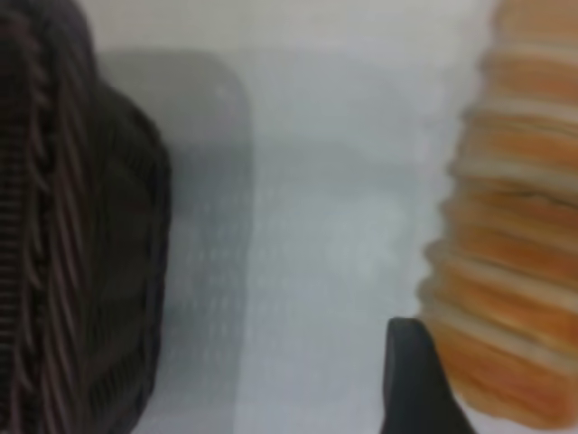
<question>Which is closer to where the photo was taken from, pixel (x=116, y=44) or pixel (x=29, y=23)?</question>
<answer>pixel (x=29, y=23)</answer>
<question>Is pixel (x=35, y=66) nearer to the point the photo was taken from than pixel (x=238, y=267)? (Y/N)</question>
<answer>Y</answer>
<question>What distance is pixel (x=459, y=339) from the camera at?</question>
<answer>0.160 metres</answer>
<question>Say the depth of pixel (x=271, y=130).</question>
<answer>0.228 metres</answer>
